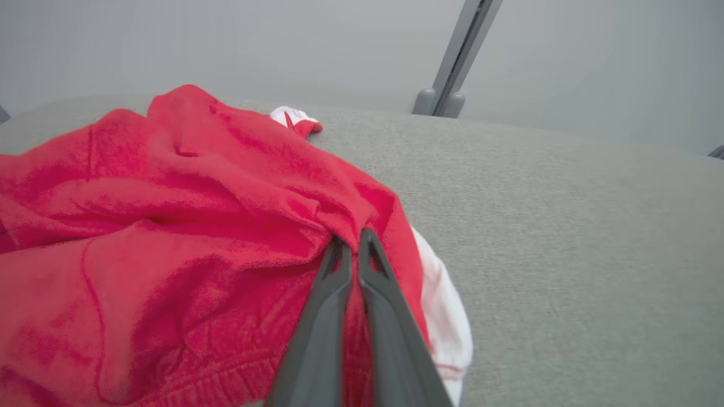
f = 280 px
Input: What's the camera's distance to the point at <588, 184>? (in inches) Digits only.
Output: 10.7
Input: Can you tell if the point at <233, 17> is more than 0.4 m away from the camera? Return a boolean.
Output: true
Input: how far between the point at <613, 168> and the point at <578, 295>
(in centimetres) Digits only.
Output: 21.5
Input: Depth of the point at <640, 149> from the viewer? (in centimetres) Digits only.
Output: 35.6
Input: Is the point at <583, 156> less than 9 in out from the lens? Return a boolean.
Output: false
